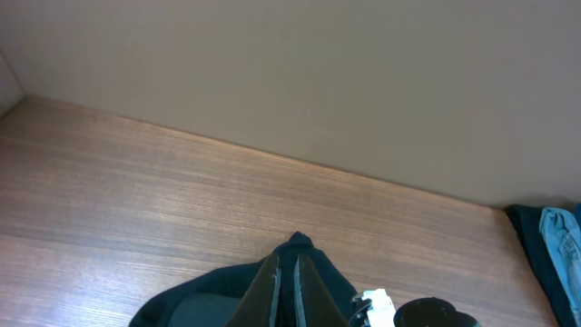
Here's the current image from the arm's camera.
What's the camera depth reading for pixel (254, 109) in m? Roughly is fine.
0.54 metres

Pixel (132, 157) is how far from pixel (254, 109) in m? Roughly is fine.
0.25 metres

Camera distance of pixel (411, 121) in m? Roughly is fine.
0.51 metres

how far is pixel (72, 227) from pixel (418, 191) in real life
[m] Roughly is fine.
0.66 metres

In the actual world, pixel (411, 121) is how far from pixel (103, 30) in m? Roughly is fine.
0.52 metres

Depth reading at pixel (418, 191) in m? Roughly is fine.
0.65 metres

